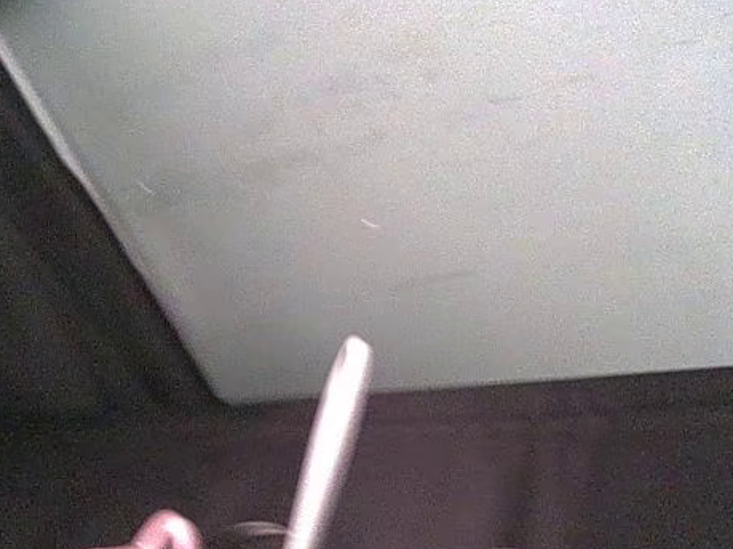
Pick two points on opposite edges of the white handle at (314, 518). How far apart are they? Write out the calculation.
Physical size ≈ 1.4 cm
Edges: (293, 512), (330, 523)
Size in the image = √((330 − 293)² + (523 − 512)²) = 39 px
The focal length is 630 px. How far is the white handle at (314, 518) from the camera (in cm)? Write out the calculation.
Depth = focal length × physical size / size in the image = 630 × 1.4 / 39 = 22.6 cm
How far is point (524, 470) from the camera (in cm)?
37.5
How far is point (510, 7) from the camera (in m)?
0.58
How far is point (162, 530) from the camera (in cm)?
35.3
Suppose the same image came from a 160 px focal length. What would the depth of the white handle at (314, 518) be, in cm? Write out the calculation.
Depth = focal length × physical size / size in the image = 160 × 1.4 / 39 = 5.7 cm
